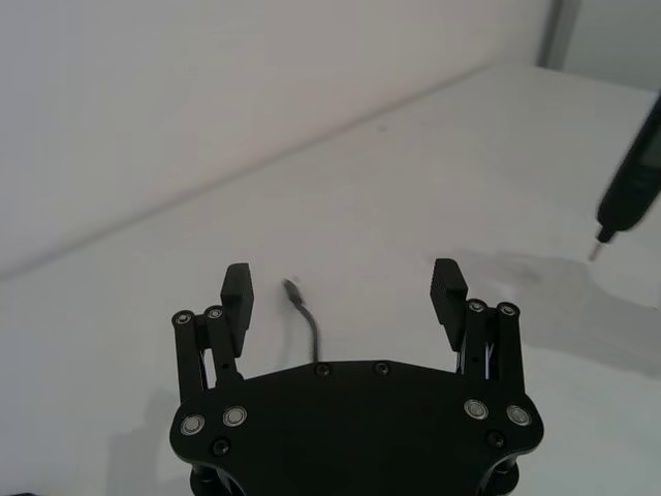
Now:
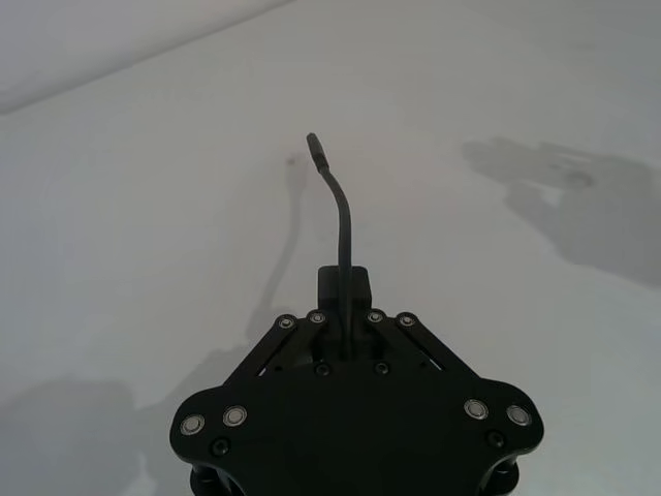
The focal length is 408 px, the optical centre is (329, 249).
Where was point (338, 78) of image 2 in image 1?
[347, 238]
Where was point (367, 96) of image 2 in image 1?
[371, 250]
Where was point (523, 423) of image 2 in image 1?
on the gripper
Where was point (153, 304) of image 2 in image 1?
hidden
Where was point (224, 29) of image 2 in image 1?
[254, 211]
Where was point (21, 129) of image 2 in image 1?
[101, 304]
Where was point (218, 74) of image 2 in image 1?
[252, 246]
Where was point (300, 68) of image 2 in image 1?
[316, 234]
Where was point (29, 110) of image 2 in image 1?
[108, 288]
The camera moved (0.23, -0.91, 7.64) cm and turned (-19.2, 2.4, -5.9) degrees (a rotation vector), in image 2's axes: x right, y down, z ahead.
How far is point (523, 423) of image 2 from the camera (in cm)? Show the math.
In image 1: it moves with the camera, so can't triangulate
Depth by eye ≈ 10.3 cm
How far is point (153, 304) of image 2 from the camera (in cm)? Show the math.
In image 1: hidden, so can't triangulate
Depth by eye ≈ 28.7 cm
